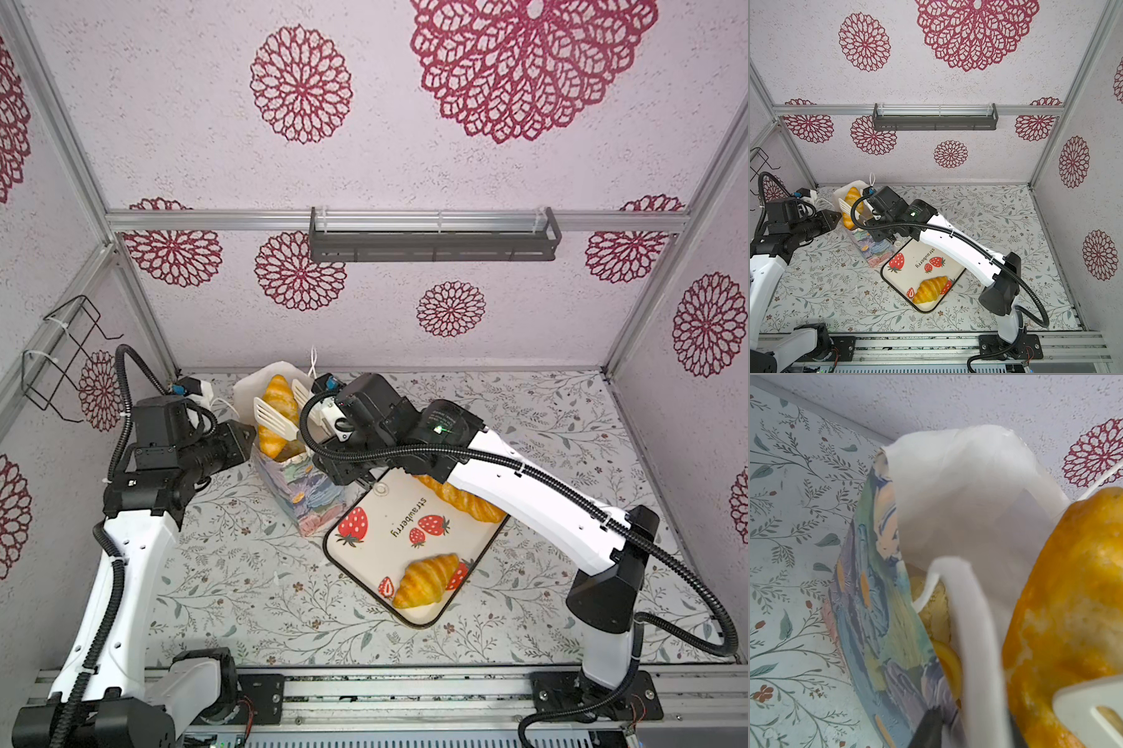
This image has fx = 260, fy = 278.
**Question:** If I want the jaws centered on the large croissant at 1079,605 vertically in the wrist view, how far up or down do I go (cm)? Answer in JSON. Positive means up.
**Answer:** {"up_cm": 3.6}

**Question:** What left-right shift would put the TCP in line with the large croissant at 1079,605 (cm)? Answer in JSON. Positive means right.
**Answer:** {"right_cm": 4.2}

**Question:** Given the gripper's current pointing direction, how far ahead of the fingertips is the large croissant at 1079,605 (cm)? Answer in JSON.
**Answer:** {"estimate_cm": 1.8}

